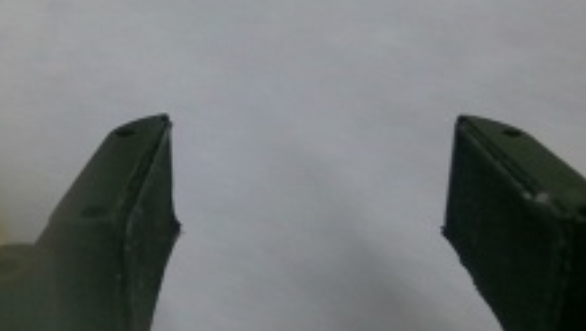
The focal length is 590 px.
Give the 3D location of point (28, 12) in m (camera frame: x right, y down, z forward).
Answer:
(-0.105, -0.061, 0.223)

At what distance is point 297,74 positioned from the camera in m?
0.196

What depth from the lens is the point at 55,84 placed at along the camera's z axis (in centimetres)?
20.3

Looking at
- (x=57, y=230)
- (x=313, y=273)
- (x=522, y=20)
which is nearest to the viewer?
(x=57, y=230)

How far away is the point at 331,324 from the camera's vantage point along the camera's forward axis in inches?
6.12

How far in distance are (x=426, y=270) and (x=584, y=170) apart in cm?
5.6

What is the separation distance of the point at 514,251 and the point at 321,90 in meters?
0.117

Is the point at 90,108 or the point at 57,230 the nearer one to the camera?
the point at 57,230

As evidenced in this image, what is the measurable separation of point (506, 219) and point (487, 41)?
128mm

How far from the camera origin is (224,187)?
17.7 cm

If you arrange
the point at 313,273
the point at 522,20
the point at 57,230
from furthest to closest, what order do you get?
the point at 522,20 > the point at 313,273 > the point at 57,230

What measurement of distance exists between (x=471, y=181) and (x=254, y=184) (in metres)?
0.092

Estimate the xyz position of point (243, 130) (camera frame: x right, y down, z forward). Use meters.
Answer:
(-0.016, -0.011, 0.187)

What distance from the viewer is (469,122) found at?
9.8cm

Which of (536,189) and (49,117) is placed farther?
(49,117)

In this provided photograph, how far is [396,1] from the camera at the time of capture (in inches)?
8.23

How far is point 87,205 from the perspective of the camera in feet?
0.240

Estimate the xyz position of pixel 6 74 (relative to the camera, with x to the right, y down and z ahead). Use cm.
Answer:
(-10.5, -3.4, 20.7)

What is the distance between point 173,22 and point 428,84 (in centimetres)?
9.5

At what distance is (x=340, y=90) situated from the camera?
19.2 centimetres

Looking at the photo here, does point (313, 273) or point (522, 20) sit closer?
point (313, 273)

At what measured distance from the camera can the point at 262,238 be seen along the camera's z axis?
168 mm

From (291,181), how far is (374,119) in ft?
0.110
